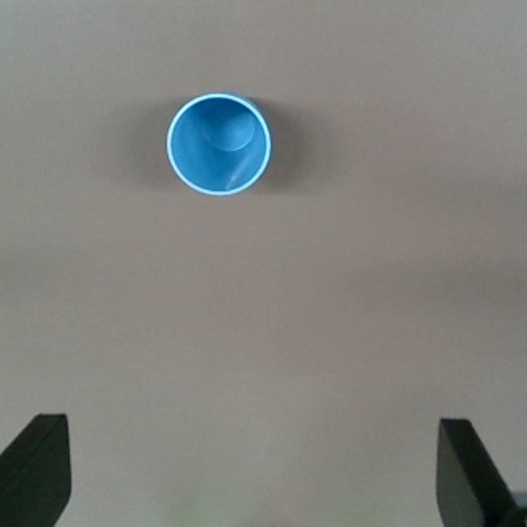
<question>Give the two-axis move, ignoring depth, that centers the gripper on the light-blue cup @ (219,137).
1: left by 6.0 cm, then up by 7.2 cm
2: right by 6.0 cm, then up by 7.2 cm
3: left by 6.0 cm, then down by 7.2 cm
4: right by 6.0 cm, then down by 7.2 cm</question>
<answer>1</answer>
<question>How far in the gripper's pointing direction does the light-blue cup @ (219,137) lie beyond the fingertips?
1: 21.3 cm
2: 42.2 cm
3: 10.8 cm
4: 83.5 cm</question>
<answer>2</answer>
